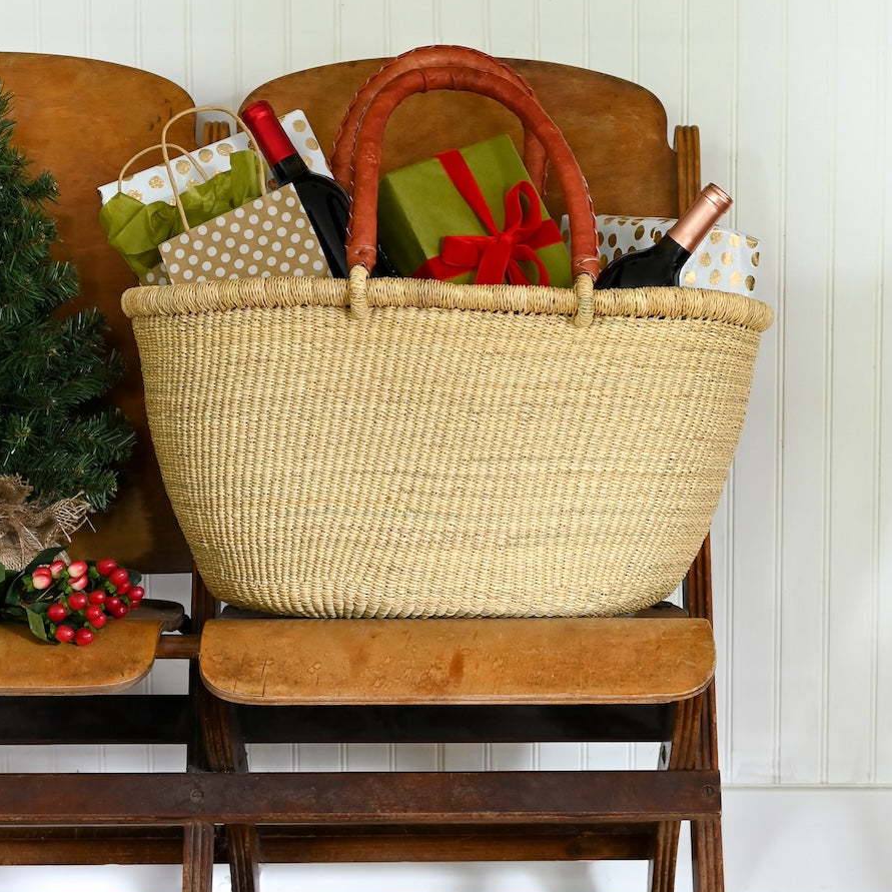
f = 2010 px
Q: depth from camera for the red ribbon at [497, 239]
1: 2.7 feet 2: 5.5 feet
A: 2
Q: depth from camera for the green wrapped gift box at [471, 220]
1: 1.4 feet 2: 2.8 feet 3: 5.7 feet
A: 3
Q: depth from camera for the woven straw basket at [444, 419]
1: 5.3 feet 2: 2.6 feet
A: 1
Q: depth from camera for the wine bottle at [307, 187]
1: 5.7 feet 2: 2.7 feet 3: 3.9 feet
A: 1
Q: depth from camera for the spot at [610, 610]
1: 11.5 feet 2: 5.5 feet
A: 2
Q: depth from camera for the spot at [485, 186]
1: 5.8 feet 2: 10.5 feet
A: 1
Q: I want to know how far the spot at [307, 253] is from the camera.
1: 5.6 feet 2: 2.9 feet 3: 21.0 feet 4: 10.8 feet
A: 1
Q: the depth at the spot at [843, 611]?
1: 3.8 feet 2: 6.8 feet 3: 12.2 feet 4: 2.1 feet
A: 2
